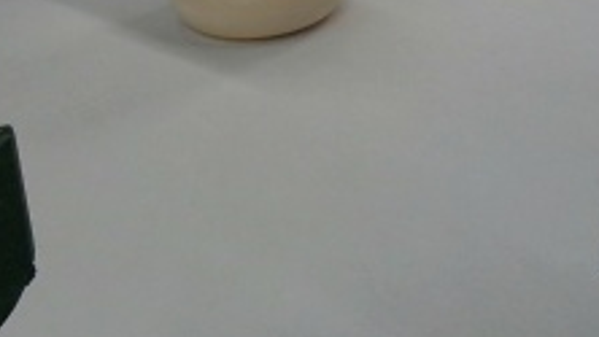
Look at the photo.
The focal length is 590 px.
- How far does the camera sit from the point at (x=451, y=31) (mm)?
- 315 mm
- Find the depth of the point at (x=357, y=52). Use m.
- 0.302 m
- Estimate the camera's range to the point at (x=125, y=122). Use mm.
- 261 mm
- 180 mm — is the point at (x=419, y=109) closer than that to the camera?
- no
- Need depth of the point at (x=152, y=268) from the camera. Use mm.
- 192 mm
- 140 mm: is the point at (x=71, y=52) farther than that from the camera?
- yes
